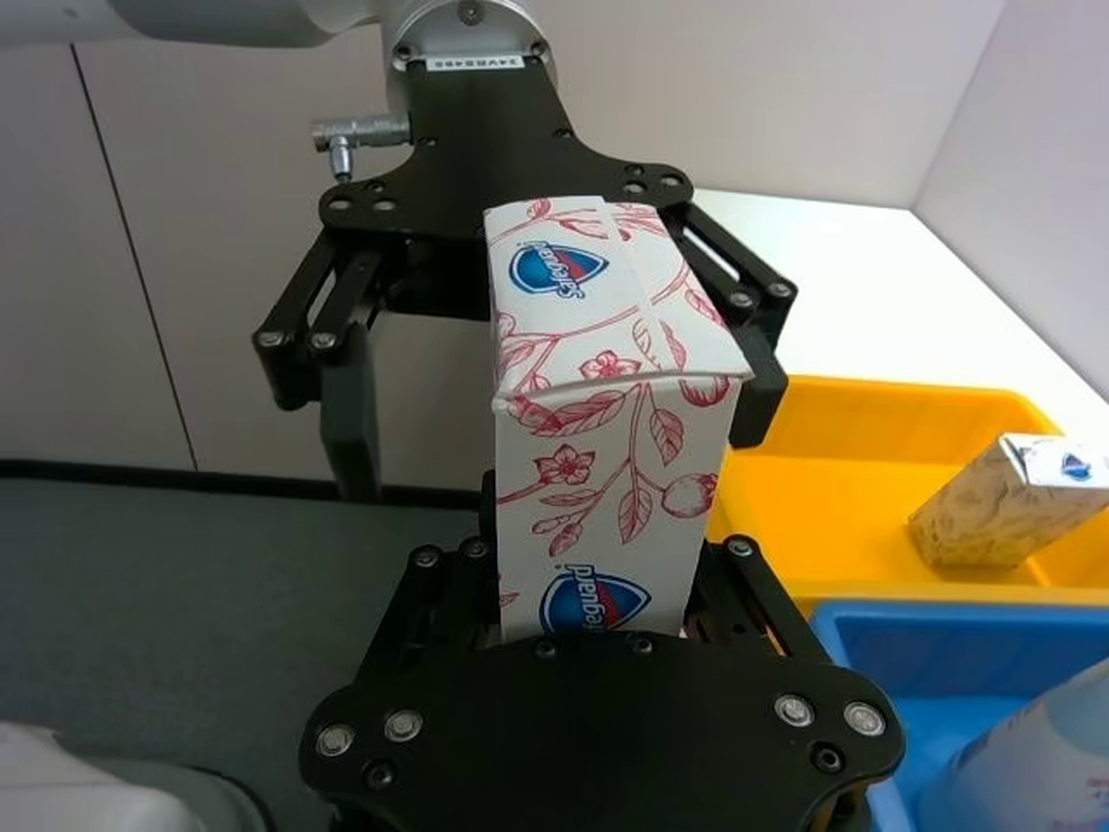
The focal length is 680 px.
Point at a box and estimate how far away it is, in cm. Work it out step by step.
Location: (621, 371)
Endpoints: (494, 420), (732, 412)
Size in pixels = √((732 − 494)² + (420 − 412)²) = 238 px
Actual size ≈ 3.6 cm
Depth = focal length × actual size ÷ size in pixels = 680 × 3.6 ÷ 238 = 10.3 cm
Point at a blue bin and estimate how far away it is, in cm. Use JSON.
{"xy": [957, 666], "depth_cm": 34.6}
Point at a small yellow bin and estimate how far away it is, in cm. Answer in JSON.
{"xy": [853, 455], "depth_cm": 47.0}
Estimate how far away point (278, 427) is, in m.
1.162
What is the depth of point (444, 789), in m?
0.099
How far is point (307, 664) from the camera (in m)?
1.030
